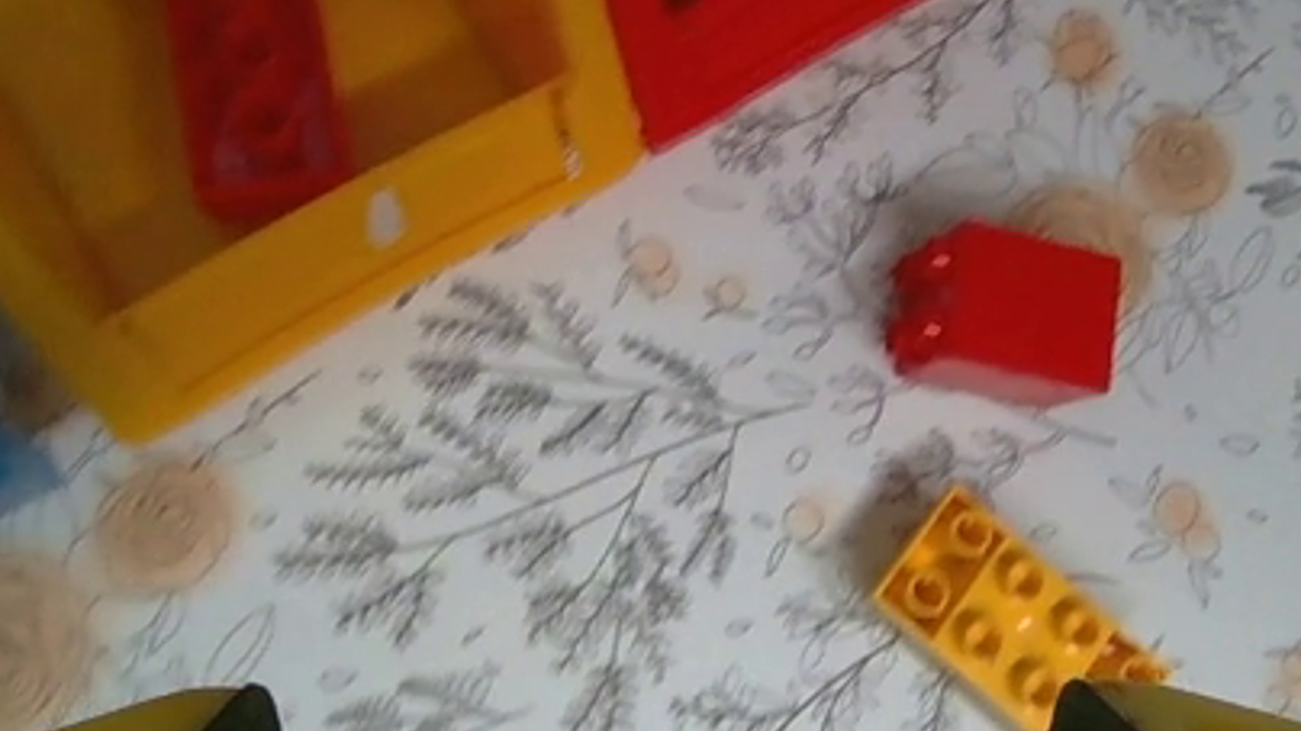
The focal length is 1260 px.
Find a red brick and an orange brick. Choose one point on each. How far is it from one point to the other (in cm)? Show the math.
Red brick: pixel (1006, 310), depth ≈ 27.1 cm
Orange brick: pixel (1006, 613), depth ≈ 26.9 cm
Difference in the image plane ≈ 6.5 cm
Depth difference = 27.1 - 26.9 = 0.2 cm
Distance = √(difference in the image plane² + depth difference²) = √(6.5² + 0.2²) = 6.5 cm
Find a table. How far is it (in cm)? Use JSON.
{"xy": [568, 481], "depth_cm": 27.9}
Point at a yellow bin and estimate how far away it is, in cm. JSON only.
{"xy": [346, 236], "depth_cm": 24.2}
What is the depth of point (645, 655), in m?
0.274
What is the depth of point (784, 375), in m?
0.292
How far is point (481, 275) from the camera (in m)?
0.286
